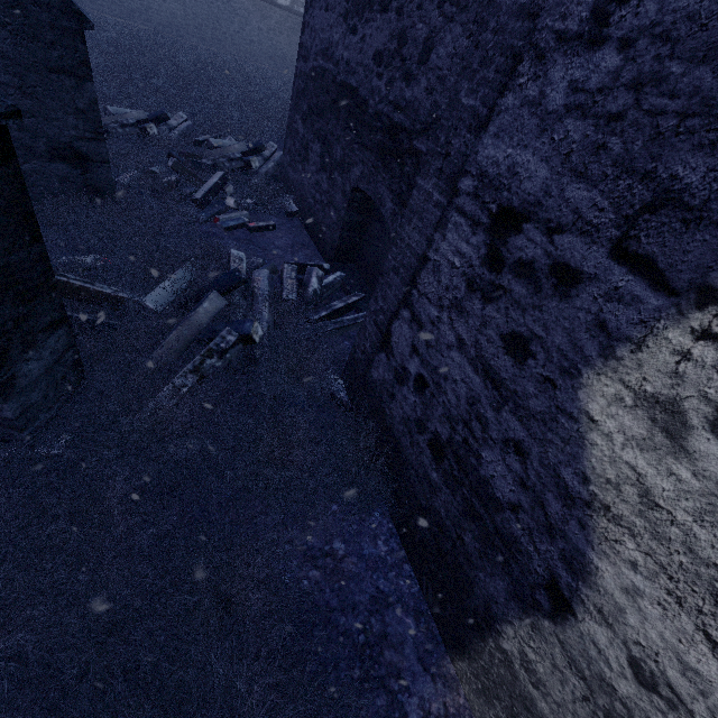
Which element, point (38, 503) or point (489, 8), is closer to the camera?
point (489, 8)

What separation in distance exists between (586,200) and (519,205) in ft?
1.16

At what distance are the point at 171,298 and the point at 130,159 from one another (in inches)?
152

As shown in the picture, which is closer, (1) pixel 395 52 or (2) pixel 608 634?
(2) pixel 608 634

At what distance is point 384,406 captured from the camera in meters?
3.19

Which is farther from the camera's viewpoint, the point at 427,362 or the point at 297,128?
the point at 297,128

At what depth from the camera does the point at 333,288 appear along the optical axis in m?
5.45

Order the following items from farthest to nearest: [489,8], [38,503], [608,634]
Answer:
1. [38,503]
2. [489,8]
3. [608,634]

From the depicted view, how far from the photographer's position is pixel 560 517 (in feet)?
5.75

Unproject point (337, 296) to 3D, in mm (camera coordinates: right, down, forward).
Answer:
(-334, -952, 5488)

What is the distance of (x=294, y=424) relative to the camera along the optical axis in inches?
132

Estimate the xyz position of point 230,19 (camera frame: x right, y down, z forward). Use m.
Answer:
(-6.99, -18.48, 19.55)

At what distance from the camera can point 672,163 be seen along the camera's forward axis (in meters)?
1.31

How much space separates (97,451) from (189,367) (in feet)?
2.91

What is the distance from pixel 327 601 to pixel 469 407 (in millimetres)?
1723

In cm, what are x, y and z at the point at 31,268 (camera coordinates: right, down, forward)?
(-192, -53, 211)

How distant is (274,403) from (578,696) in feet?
8.90

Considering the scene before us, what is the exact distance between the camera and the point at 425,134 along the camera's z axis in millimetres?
3654

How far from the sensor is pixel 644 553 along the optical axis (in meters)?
1.44

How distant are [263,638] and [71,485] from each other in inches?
62.9

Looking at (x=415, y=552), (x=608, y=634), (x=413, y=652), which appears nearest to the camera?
(x=608, y=634)

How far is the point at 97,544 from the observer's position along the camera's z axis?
83.9 inches

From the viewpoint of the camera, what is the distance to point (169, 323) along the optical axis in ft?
11.5
